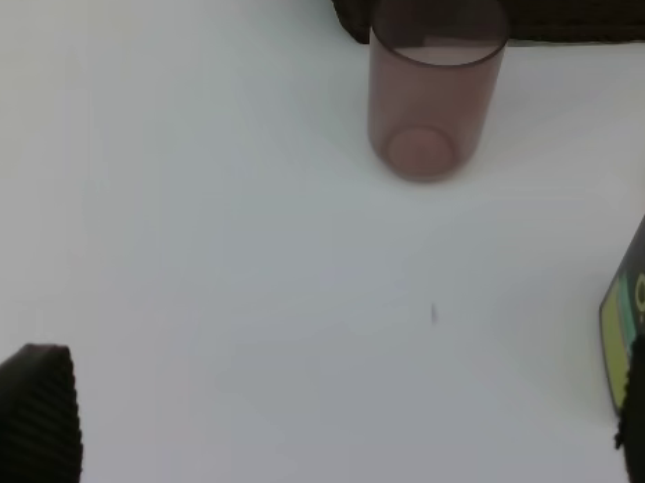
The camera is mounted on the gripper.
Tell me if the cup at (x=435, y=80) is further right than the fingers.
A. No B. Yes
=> B
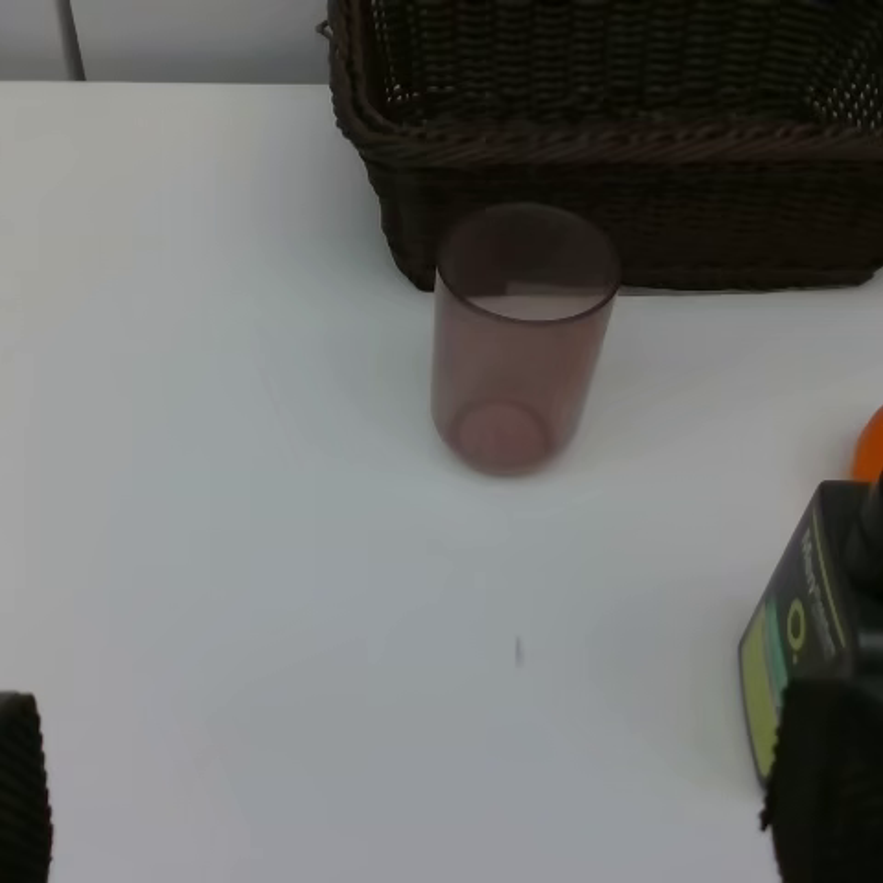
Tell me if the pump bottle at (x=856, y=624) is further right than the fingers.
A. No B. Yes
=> B
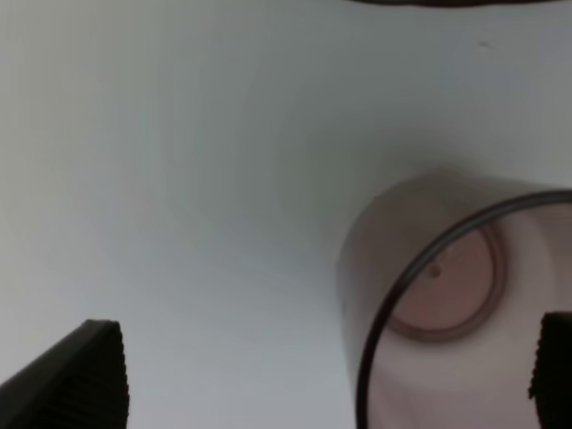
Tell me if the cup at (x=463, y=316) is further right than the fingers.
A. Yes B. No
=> A
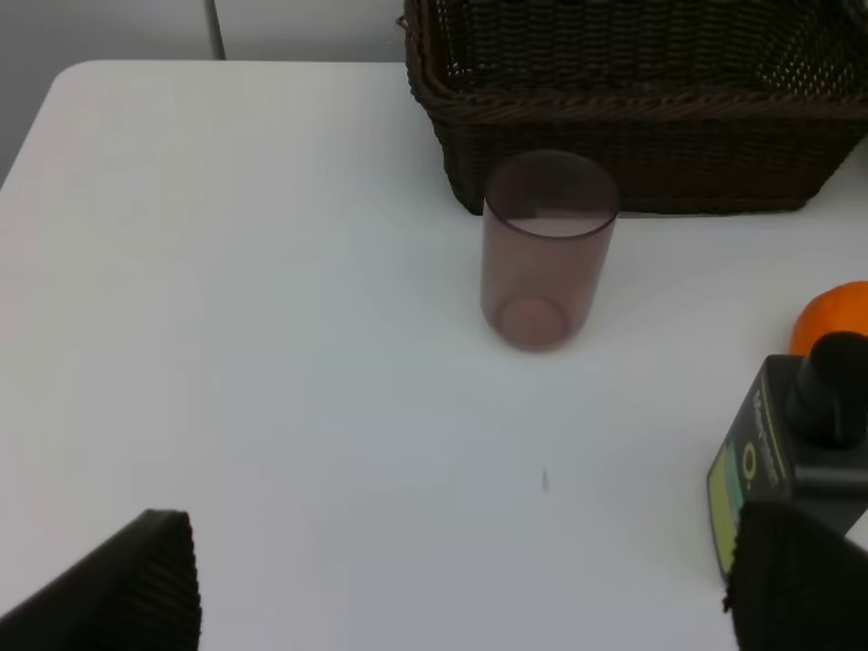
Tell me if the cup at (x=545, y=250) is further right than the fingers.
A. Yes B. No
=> A
